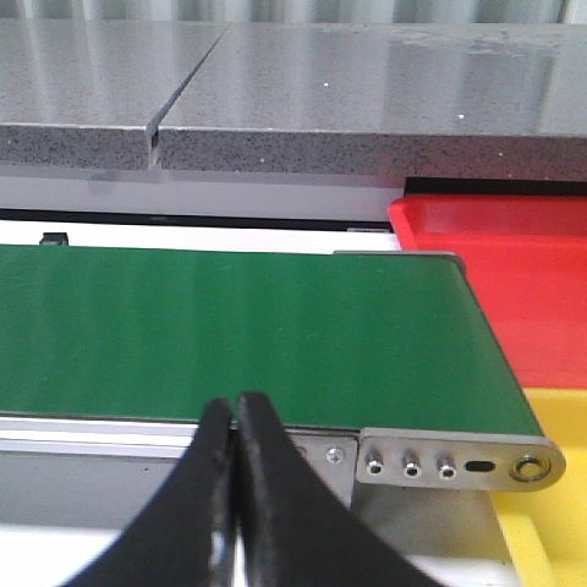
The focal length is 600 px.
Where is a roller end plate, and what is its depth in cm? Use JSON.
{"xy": [455, 456], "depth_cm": 24.2}
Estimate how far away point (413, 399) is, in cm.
26.0
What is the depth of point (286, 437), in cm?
9.6
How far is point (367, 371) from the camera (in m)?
0.277
